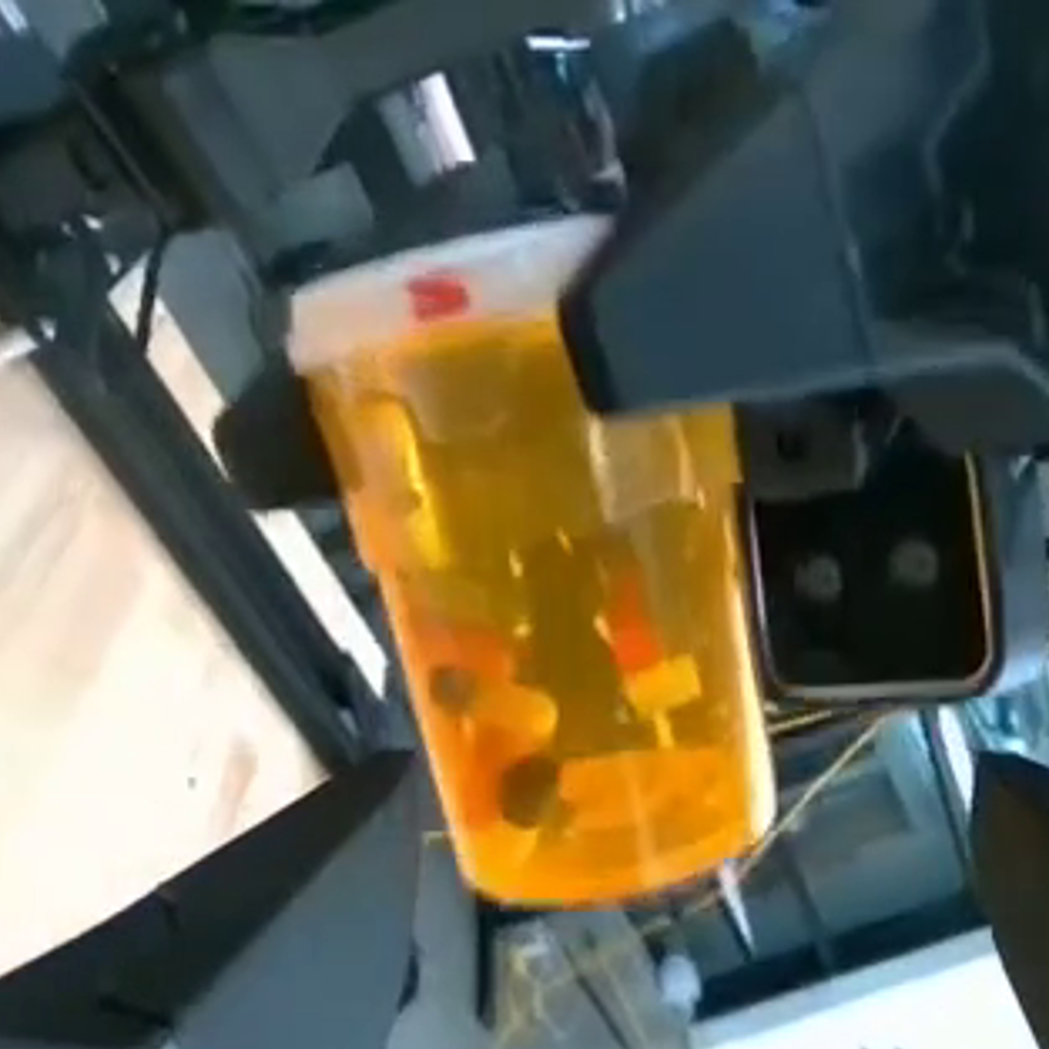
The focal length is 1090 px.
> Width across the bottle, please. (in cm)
4.0 cm
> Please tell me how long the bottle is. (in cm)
6.3 cm
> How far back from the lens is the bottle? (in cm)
11.4 cm
